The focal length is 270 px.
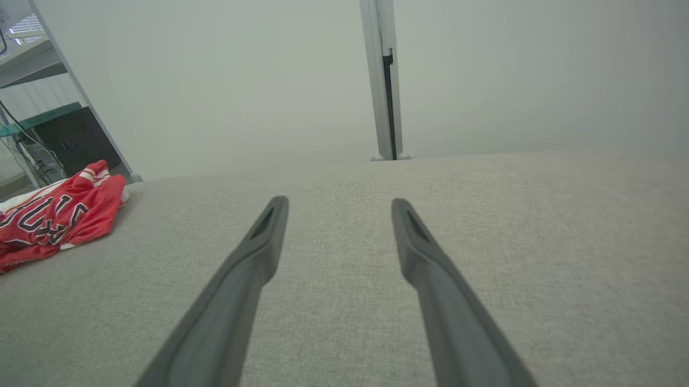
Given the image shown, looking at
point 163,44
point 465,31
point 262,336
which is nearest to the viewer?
point 262,336

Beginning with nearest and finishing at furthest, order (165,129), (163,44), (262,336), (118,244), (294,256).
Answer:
(262,336), (294,256), (118,244), (163,44), (165,129)

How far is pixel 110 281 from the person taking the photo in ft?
0.913

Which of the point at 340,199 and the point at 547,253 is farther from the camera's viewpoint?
the point at 340,199

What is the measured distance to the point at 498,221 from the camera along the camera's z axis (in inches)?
9.86

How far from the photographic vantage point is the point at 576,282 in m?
0.183

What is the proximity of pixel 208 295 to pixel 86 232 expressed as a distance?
0.441 m

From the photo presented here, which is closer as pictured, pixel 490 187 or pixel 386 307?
pixel 386 307

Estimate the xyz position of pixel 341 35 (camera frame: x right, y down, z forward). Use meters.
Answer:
(-0.004, -0.350, 0.584)

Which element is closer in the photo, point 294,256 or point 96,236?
point 294,256

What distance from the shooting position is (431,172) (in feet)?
1.183

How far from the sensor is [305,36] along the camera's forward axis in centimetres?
60.2

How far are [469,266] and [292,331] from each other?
14.8cm

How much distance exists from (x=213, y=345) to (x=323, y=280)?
0.587ft

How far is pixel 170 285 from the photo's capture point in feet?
0.845

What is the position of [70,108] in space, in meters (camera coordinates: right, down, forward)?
(-1.731, -0.527, 1.577)

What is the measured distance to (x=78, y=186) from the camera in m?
0.388

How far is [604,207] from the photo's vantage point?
0.242 meters

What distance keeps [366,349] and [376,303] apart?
0.112 feet

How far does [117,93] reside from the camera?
0.822m

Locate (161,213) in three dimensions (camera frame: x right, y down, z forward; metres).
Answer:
(-0.278, 0.034, 0.397)

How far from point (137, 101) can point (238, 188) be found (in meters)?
0.690

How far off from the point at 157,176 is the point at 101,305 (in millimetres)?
892
